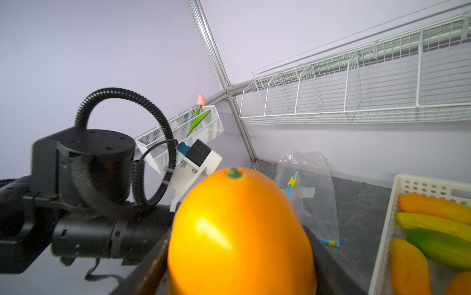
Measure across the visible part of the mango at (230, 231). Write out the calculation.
Real span: about 6.1 cm
Opposite edges: (172, 231), (304, 231)
Span in the image = 304 - 172 = 132 px
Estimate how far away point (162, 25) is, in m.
0.623
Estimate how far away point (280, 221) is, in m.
0.070
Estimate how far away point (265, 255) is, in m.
0.061
